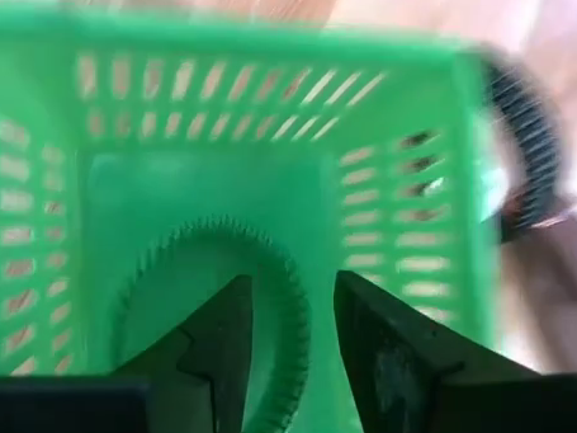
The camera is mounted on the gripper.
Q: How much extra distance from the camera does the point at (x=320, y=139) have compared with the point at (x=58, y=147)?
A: In this image, the point at (x=320, y=139) is behind the point at (x=58, y=147) by roughly 33 mm.
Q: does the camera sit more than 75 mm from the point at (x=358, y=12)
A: Yep
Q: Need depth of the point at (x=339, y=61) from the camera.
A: The range from the camera to the point at (x=339, y=61) is 94 mm.
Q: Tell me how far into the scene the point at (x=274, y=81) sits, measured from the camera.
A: The estimated depth of the point at (x=274, y=81) from the camera is 101 mm.
